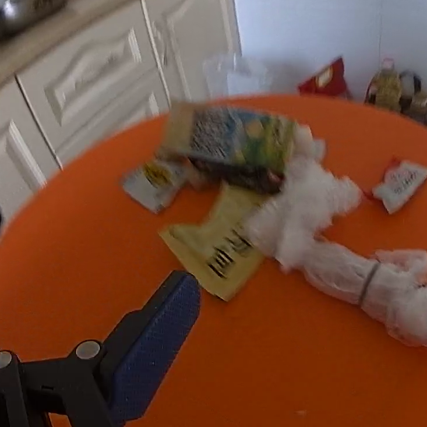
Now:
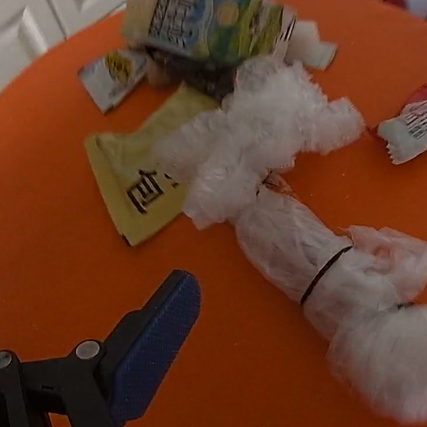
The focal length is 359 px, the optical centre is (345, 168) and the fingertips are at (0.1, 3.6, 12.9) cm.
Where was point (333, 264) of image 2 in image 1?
[375, 272]
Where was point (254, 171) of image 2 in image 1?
[310, 231]
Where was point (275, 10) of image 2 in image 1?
[288, 123]
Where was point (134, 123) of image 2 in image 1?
[198, 215]
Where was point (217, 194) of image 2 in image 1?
[292, 248]
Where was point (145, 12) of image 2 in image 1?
[185, 131]
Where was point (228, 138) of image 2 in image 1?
[291, 212]
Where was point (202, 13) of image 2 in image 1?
[234, 130]
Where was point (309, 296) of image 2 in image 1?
[364, 295]
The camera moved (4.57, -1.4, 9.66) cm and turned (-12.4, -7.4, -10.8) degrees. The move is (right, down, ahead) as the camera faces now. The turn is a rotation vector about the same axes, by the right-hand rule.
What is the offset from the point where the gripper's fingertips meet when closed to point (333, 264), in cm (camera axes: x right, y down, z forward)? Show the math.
Match in image 1: (375, 272)
Lens distortion: small
With the camera's turn undone = (375, 272) rotated by (12.4, 7.4, 10.8) degrees = (408, 201)
Disparity in x = 408 - 333 = 75 px
Pixels from centre = 408 - 345 = 63 px
Depth = (focal length · move right - pixels from centre · move ahead) / disparity = (359 · 4.57 - 63 · 9.66) / 75 = (1640.63 - 608.58) / 75 = 1032.05 / 75 = 13.8 cm
Right of the camera = (x - centre x) · depth / focal length = (333 - 345) · 13.8 / 359 = -0.5 cm
Down from the camera = (y - centre y) · depth / focal length = (264 - 168) · 13.8 / 359 = 3.7 cm
From the fingertips = (right, down, depth) - fingertips = (-0.5, 3.7, 13.8) - (0.1, 3.6, 12.9) = (-0.6, 0.1, 0.9) cm
Between the fingers? maybe
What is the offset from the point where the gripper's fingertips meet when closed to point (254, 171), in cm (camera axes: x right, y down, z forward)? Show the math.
Match in image 1: (310, 231)
Lens distortion: small
With the camera's turn undone = (310, 231) rotated by (12.4, 7.4, 10.8) degrees = (353, 150)
Disparity in x = 353 - 254 = 99 px
Pixels from centre = 353 - 345 = 8 px
Depth = (focal length · move right - pixels from centre · move ahead) / disparity = (359 · 4.57 - 8 · 9.66) / 99 = (1640.63 - 77.28) / 99 = 1563.35 / 99 = 15.8 cm
Right of the camera = (x - centre x) · depth / focal length = (254 - 345) · 15.8 / 359 = -4.0 cm
Down from the camera = (y - centre y) · depth / focal length = (171 - 168) · 15.8 / 359 = 0.1 cm
From the fingertips = (right, down, depth) - fingertips = (-4.0, 0.1, 15.8) - (0.1, 3.6, 12.9) = (-4.1, -3.5, 2.9) cm
Between the fingers? no
